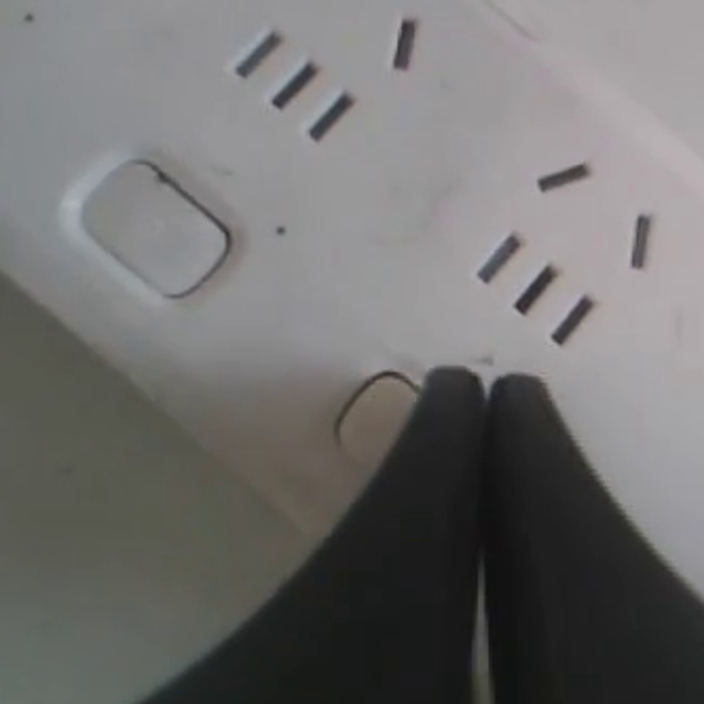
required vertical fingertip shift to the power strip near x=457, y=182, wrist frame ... 3.2 cm up
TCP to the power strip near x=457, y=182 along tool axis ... 2.2 cm
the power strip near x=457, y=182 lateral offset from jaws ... 0.4 cm to the left
